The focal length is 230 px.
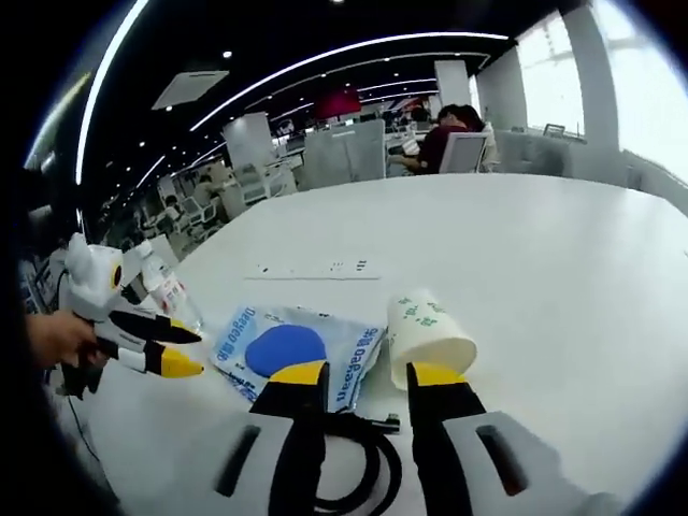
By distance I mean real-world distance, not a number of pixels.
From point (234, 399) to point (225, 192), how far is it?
4.278 metres

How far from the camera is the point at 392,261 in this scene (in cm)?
37.8

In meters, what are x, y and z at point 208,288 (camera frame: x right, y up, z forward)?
(-0.356, -0.061, 0.435)

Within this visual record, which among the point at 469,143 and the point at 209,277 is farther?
the point at 469,143

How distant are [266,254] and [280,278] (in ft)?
0.459

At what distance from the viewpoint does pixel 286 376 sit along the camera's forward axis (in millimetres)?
94

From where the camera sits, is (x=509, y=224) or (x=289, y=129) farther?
(x=289, y=129)

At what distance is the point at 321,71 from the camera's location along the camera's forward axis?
3722 mm

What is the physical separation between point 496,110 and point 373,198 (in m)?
5.090

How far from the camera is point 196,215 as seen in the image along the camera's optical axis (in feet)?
10.893

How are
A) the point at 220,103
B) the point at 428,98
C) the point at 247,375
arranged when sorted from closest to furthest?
the point at 247,375 < the point at 220,103 < the point at 428,98

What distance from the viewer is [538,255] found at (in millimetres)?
303

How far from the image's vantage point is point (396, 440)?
0.491ft

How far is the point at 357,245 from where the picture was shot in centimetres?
45.1

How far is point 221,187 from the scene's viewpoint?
345.1 cm

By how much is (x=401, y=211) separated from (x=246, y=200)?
2.973 metres

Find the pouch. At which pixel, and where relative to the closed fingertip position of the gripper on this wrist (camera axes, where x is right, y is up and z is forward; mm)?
[297, 354], offset (-85, -51, 111)

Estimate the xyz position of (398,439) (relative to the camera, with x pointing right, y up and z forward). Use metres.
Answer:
(0.032, -0.153, 0.150)
